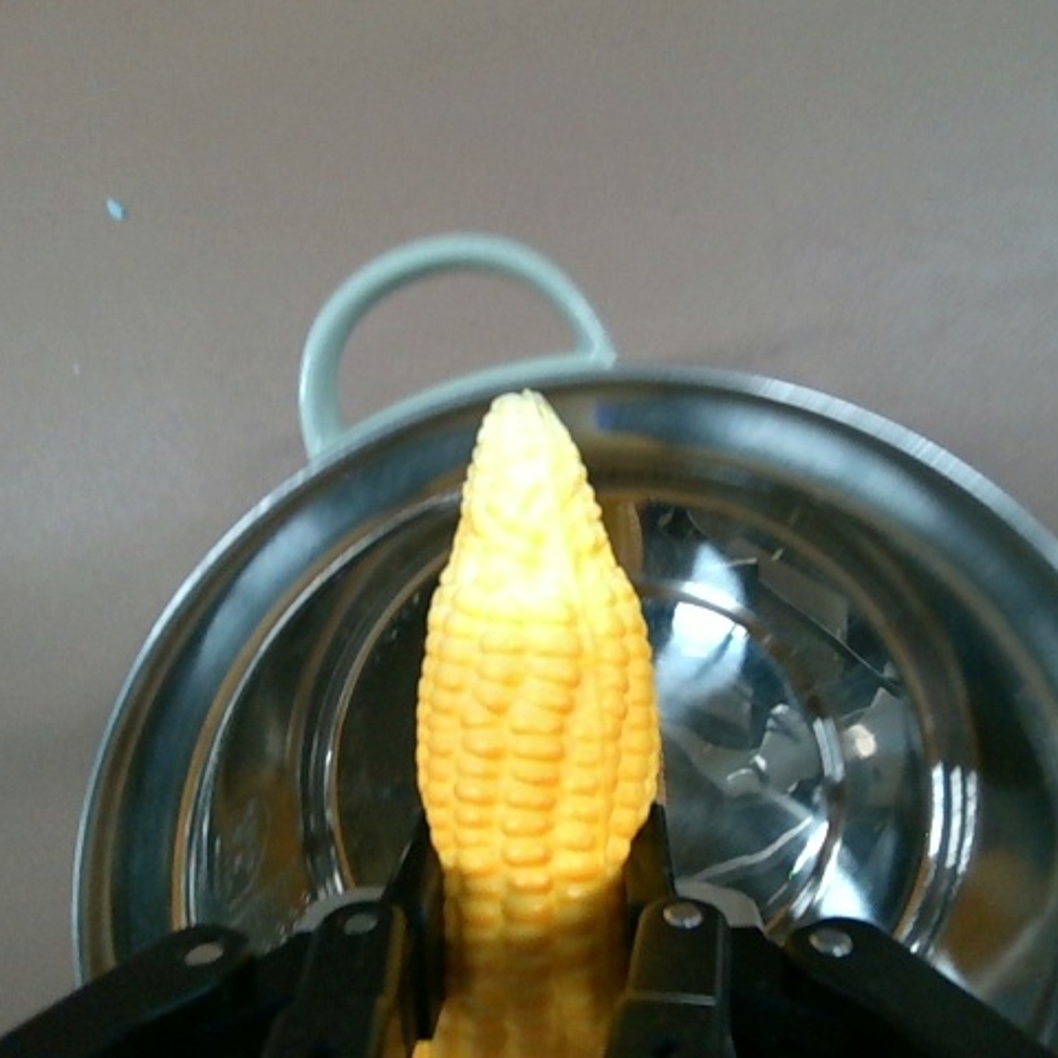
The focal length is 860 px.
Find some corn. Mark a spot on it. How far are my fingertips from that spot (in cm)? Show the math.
Where the fingertips would meet: pixel (544, 843), depth ≈ 16.4 cm
Corn: pixel (538, 717), depth ≈ 13.4 cm
Forward = object depth - fingertip depth = 13.4 - 16.4 = -3.0 cm
Right of the fingertips ≈ 0.1 cm
Down from the fingertips ≈ -3.1 cm
Straight-line distance = √(forward² + right² + down²) = √((-3.0)² + 0.1² + (-3.1)²) = 4.3 cm
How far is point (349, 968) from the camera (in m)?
0.103
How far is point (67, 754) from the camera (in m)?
0.311
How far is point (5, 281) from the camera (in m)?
0.310
